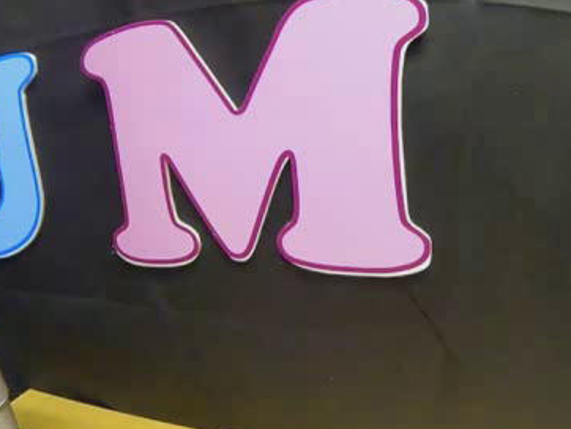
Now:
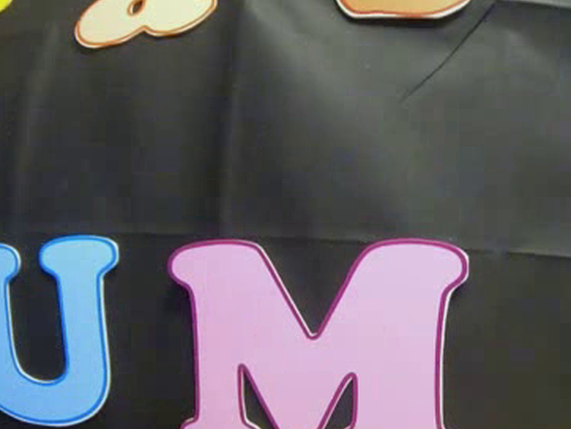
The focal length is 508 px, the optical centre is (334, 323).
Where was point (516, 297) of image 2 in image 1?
[500, 62]
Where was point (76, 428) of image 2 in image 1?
[19, 257]
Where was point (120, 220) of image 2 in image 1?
[37, 32]
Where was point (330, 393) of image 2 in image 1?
[265, 178]
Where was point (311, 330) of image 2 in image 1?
[236, 103]
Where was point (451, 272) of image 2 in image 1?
[405, 21]
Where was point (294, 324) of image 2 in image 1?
[216, 99]
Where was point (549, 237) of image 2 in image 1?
out of view
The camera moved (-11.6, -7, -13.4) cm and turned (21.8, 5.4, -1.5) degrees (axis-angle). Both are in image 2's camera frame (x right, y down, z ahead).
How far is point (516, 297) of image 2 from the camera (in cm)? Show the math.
Match in image 1: (500, 62)
Lens distortion: too large to triangulate
Estimated depth: about 63.6 cm
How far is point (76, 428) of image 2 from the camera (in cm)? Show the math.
Match in image 1: (19, 257)
Lens distortion: too large to triangulate
Estimated depth: about 76.7 cm
